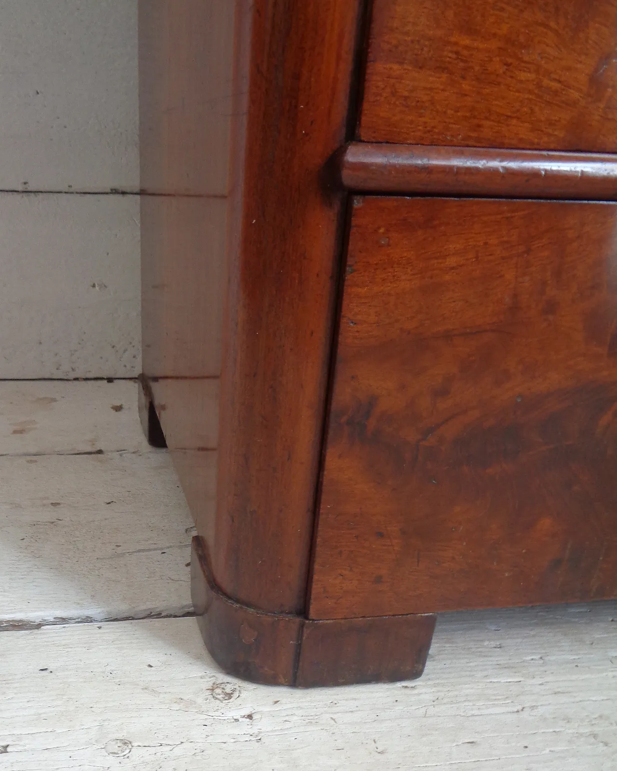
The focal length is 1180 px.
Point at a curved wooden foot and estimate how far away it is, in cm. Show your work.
Location: (304, 640)
Endpoints: (197, 619), (424, 663)
Size in the image = √((424 − 197)² + (663 − 619)²) = 231 px
Physical size ≈ 13.0 cm
Distance = focal length × physical size / size in the image = 1180 × 13.0 / 231 = 66.4 cm
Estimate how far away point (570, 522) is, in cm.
66.8
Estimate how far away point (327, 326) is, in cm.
59.6
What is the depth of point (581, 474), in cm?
65.7
